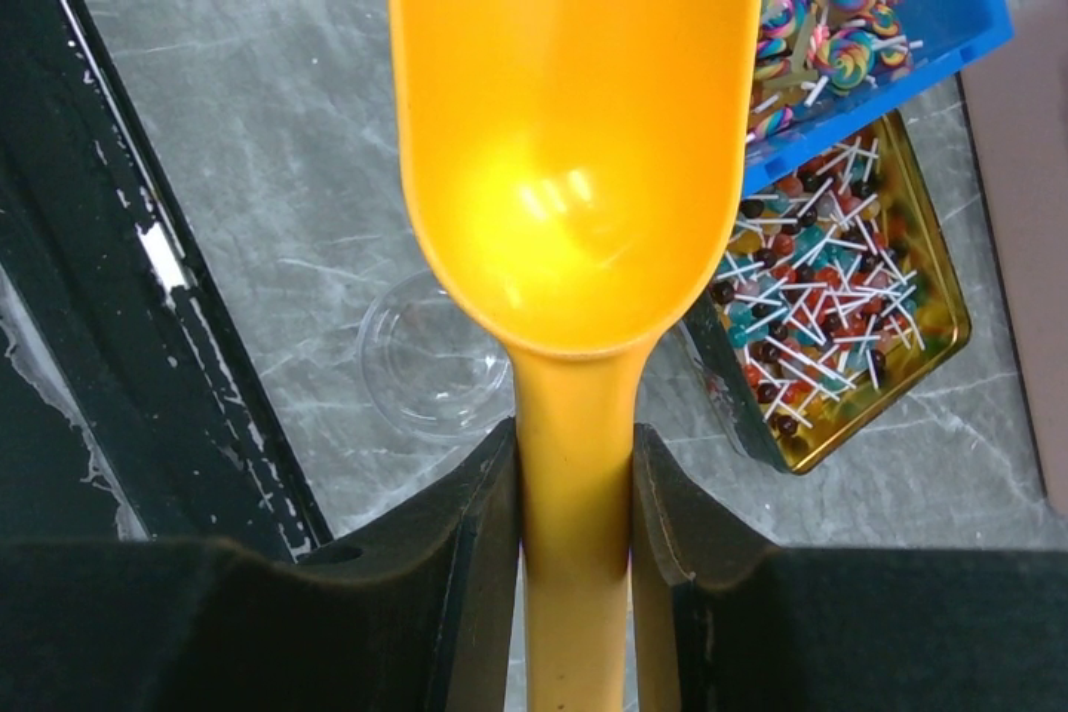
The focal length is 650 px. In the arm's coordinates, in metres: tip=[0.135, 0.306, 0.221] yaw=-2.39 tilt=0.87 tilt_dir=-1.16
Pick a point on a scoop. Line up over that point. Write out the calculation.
Scoop: pixel (570, 100)
Spot straight below the gripper: (450, 365)
Gap right in the image ≈ -0.011 m, after correcting for the viewing angle (in raw pixels, the point is right of the landing spot)
Gap up in the image ≈ 0.066 m
Image right, in the arm's axes = (cos(yaw), sin(yaw)) = (cos(-2.39), sin(-2.39)) = (-0.731, -0.683)
Image up, in the arm's axes = (-sin(yaw), cos(yaw)) = (0.683, -0.731)
Move = gap right × image right + gap up × image up = -0.011 × (-0.731, -0.683) + 0.066 × (0.683, -0.731) = (0.053, -0.041) m
Target = tip + move = (0.135, 0.306) + (0.053, -0.041) = (0.188, 0.265) m
Distance to move = √(0.053² + (-0.041)²) = 0.067 m
Lined up to begin with (within 0.02 m)? 0.067 ≥ 0.02, so no
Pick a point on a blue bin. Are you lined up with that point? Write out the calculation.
Blue bin: pixel (972, 36)
Spot straight below the gripper: (450, 365)
Gap right in the image ≈ 0.256 m
Gap up in the image ≈ 0.171 m
Image right, in the arm's axes = (cos(yaw), sin(yaw)) = (cos(-2.39), sin(-2.39)) = (-0.731, -0.683)
Image up, in the arm's axes = (-sin(yaw), cos(yaw)) = (0.683, -0.731)
Move = gap right × image right + gap up × image up = 0.256 × (-0.731, -0.683) + 0.171 × (0.683, -0.731) = (-0.070, -0.300) m
Target = tip + move = (0.135, 0.306) + (-0.070, -0.300) = (0.065, 0.006) m
Distance to move = √((-0.070)² + (-0.300)²) = 0.308 m
Lined up (within 0.02 m)? 0.308 ≥ 0.02, so no
